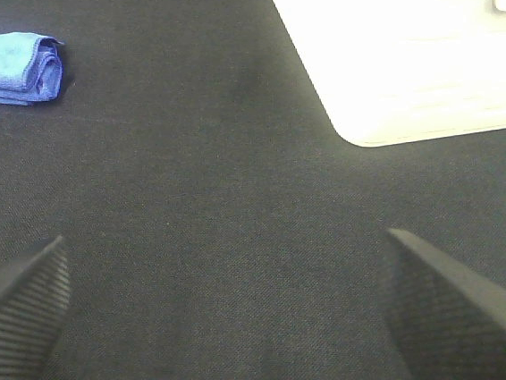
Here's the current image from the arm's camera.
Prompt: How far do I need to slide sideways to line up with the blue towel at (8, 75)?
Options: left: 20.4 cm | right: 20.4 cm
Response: left: 20.4 cm

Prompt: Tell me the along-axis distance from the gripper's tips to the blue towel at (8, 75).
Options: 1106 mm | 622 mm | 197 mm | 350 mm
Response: 350 mm

